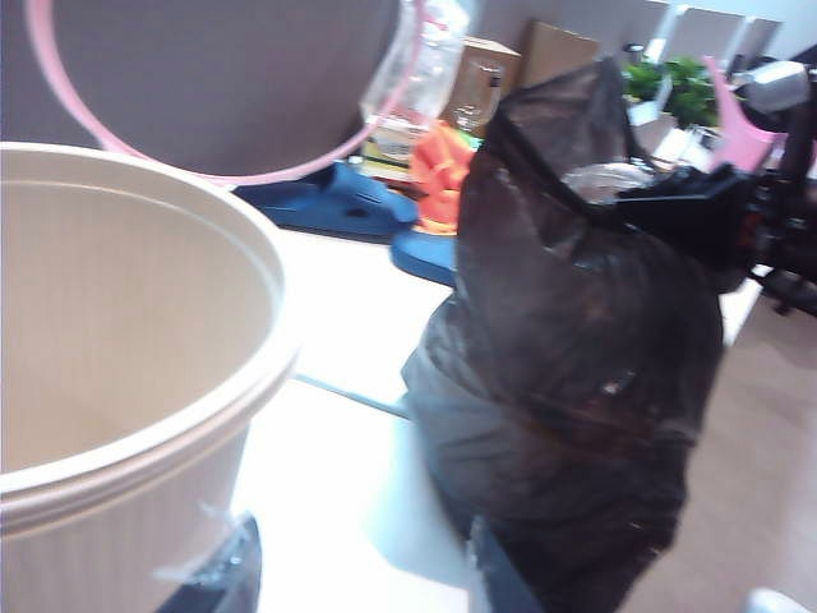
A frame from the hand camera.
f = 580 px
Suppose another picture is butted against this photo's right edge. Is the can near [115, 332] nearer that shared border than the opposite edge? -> No
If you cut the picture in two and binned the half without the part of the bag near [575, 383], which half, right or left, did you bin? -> Left
